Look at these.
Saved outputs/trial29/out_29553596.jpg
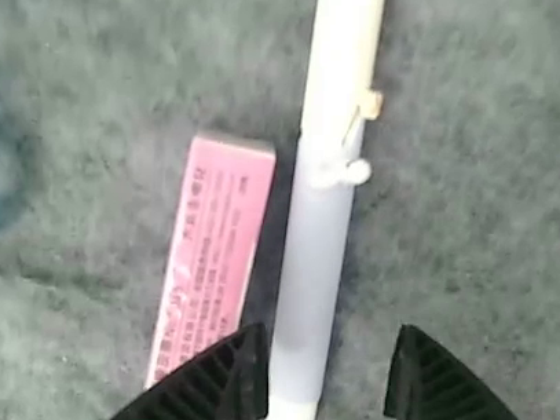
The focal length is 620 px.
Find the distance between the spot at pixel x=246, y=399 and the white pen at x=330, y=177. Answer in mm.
Approx. 45 mm
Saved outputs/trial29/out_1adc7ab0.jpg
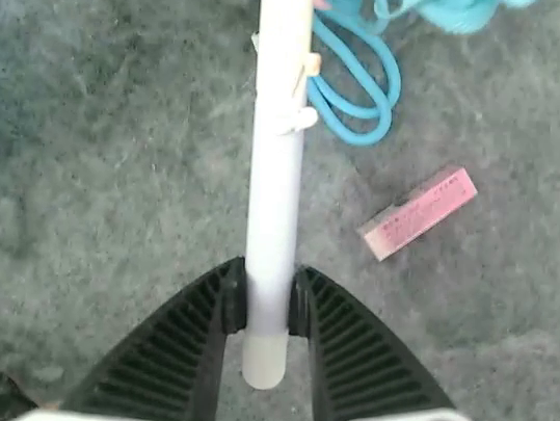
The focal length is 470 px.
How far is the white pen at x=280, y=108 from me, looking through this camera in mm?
Approx. 113 mm
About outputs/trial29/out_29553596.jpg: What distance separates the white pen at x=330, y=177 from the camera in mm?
Approx. 122 mm
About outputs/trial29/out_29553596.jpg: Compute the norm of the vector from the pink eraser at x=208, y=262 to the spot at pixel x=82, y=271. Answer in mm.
Approx. 32 mm
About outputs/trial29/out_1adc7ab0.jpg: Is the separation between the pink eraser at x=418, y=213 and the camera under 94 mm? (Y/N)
N
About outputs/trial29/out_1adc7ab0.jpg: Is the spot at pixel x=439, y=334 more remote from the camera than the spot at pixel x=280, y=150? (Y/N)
Y
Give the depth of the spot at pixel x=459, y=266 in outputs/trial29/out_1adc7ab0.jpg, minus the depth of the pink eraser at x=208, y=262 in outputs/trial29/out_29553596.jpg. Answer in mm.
118 mm
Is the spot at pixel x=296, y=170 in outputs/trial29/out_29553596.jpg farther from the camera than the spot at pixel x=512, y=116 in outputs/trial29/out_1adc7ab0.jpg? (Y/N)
N
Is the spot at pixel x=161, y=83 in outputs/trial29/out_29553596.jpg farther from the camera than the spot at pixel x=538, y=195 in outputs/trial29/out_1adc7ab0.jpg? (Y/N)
N
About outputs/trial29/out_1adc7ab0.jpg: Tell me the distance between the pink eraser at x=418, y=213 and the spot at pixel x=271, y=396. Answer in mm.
Approx. 122 mm
